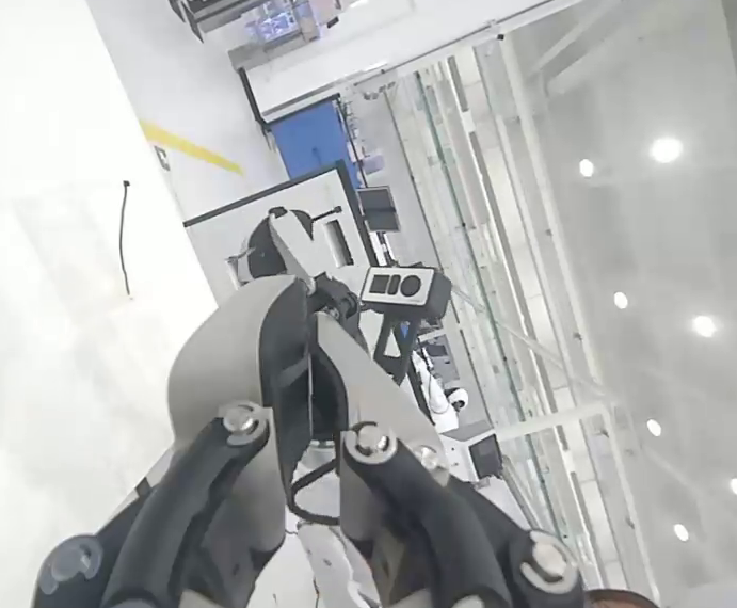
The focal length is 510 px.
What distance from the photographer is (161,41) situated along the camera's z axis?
236.6 cm

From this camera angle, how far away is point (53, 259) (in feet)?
1.056

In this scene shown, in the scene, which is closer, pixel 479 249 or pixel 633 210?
pixel 633 210

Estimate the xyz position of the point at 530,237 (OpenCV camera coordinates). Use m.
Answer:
(1.572, -0.652, 4.984)

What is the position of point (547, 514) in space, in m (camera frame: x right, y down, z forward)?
(1.930, 2.306, 5.477)

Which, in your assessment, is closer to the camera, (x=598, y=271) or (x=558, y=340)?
(x=598, y=271)

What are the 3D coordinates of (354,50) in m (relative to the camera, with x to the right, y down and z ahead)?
(-0.112, -1.862, 3.586)

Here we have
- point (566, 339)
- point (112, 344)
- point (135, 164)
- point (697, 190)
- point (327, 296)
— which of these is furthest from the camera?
point (566, 339)

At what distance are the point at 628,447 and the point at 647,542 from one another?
104.0 cm

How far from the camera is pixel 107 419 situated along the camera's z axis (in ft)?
1.057

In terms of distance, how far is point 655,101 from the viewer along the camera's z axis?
3.465 metres

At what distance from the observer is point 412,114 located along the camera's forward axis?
5041mm

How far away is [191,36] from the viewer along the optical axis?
303.9 centimetres

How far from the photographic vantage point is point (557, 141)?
4.485 metres

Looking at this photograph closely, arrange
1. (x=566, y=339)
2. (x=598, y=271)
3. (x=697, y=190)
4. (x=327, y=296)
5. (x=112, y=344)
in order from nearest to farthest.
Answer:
(x=327, y=296) → (x=112, y=344) → (x=697, y=190) → (x=598, y=271) → (x=566, y=339)

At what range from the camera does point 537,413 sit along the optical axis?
5481mm

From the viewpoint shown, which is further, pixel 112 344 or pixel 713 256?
pixel 713 256

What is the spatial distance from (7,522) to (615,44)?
14.246 ft

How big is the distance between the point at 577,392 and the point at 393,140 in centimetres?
319.4

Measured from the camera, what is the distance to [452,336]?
5.461 metres

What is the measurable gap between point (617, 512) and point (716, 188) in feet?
11.506

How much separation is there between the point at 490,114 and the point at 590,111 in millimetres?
1035

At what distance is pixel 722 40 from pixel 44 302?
3722 millimetres
